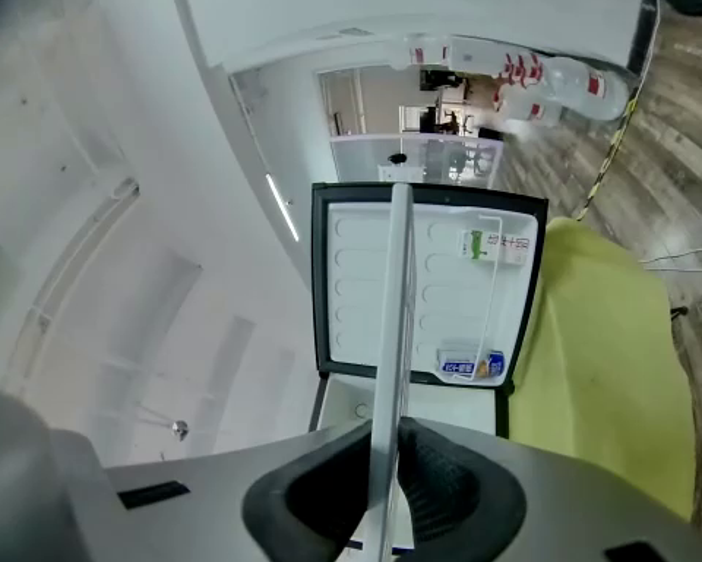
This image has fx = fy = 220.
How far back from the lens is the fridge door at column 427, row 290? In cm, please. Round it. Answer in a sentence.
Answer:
The camera sees the fridge door at column 427, row 290 at a depth of 40 cm.
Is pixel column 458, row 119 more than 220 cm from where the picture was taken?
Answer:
yes
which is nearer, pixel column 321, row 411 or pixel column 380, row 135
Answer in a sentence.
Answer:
Looking at pixel column 321, row 411 and pixel column 380, row 135, what sits nearer the lens is pixel column 321, row 411.
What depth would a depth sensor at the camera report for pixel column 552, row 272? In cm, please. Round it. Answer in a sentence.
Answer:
The photo places pixel column 552, row 272 at a depth of 35 cm.
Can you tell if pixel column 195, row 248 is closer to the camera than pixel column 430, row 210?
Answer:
no
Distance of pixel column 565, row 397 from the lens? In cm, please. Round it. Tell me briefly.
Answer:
Pixel column 565, row 397 is at a depth of 23 cm.
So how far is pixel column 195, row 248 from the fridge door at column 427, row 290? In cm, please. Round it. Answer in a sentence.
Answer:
Pixel column 195, row 248 and the fridge door at column 427, row 290 sit about 200 cm from each other.
